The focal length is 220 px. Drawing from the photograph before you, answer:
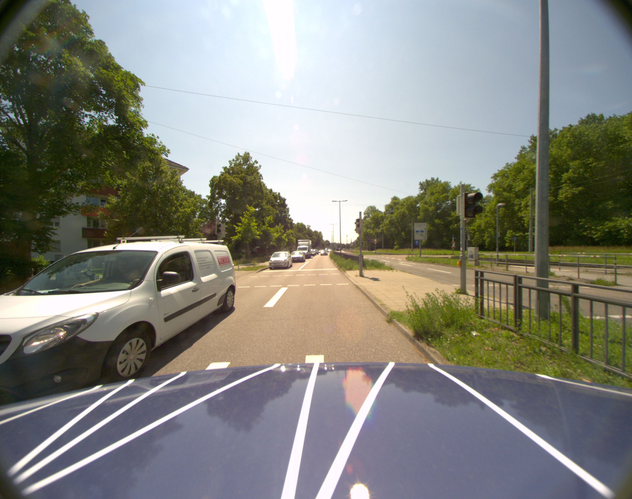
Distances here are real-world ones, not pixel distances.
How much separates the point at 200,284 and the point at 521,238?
57516 millimetres

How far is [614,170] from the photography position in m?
34.7

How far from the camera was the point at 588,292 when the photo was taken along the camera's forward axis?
27.5ft

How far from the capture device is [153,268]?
10.8 feet

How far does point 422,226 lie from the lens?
2700 centimetres

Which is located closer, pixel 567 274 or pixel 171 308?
pixel 171 308

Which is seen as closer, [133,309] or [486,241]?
[133,309]

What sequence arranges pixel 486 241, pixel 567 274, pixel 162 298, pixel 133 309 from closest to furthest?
pixel 133 309
pixel 162 298
pixel 567 274
pixel 486 241

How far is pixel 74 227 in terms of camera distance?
25578mm

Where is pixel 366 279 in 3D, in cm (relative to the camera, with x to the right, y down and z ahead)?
(245, 136, 1113)

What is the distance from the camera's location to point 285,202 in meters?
59.6

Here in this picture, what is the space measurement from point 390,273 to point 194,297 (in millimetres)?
11451

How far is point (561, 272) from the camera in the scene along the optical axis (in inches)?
494

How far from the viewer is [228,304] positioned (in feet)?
18.7

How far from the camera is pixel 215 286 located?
4922mm

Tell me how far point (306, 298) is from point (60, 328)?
585 centimetres

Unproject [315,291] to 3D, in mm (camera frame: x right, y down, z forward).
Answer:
(-79, 1535, 8589)

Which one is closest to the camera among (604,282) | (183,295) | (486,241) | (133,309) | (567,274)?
(133,309)

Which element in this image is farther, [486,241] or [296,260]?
[486,241]

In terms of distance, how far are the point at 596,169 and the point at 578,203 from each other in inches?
202

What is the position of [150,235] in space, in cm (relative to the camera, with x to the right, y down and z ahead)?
(-1457, -142, 1941)

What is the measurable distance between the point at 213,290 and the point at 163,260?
4.71ft

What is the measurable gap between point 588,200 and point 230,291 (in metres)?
55.0
